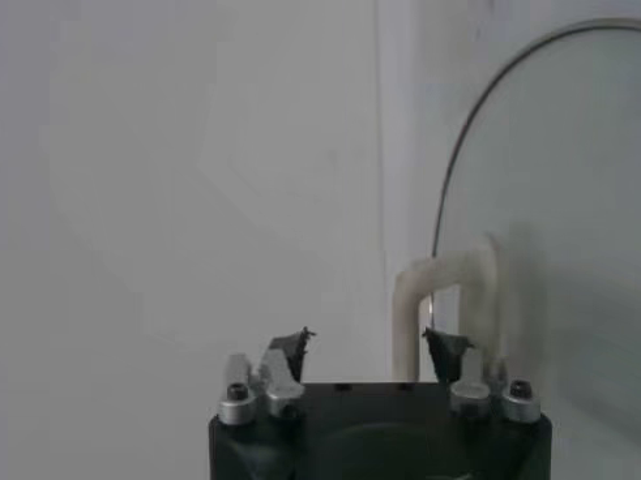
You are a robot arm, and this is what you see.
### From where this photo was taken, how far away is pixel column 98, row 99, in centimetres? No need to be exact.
51cm

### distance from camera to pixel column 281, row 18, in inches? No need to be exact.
21in

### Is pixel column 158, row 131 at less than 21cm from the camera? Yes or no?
No

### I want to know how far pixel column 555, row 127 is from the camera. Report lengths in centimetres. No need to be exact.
18cm

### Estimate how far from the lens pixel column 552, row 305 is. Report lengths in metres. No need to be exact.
0.19m

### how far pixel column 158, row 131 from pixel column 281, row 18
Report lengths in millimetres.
203mm

